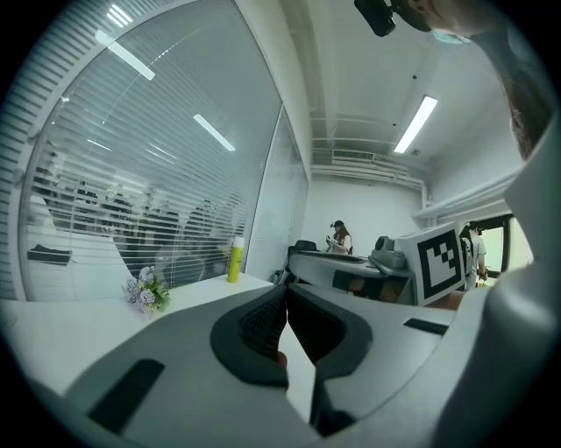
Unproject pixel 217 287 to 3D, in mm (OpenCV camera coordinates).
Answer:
(-288, 296, 531)

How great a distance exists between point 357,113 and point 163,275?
3.141 meters

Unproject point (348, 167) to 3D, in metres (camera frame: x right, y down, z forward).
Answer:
(1.457, -1.201, 2.583)

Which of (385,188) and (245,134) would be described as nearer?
(245,134)

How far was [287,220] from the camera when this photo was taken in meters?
1.733

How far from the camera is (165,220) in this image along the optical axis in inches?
14.84

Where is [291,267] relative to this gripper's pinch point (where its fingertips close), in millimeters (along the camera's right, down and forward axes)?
(5, 4, 54)

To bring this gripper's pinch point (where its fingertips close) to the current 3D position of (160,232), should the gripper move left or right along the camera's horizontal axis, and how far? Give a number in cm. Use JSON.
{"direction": "left", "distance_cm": 42.6}

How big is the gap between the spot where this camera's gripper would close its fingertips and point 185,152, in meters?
0.566

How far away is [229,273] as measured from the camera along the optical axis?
62.5 centimetres

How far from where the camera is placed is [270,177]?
109.3 centimetres

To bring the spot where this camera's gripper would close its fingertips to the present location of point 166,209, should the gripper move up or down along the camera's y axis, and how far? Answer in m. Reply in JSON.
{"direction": "up", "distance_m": 0.099}

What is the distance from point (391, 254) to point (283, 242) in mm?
1637

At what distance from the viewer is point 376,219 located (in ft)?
8.982

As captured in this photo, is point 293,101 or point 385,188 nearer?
point 293,101

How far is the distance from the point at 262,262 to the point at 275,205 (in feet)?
1.873

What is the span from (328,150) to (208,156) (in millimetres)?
3059

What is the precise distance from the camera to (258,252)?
1074mm

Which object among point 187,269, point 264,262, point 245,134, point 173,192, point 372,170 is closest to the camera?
point 173,192

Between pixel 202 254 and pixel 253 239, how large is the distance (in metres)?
0.451

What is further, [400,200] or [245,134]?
[400,200]

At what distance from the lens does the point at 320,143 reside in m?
2.781

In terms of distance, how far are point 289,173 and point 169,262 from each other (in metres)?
1.506

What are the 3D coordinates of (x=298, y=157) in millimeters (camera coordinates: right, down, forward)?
(260, -992, 1899)

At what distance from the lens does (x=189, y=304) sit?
34.9 centimetres

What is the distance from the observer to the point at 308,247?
192.7 cm

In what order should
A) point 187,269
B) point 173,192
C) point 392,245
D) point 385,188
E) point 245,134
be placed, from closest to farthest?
1. point 392,245
2. point 173,192
3. point 187,269
4. point 245,134
5. point 385,188
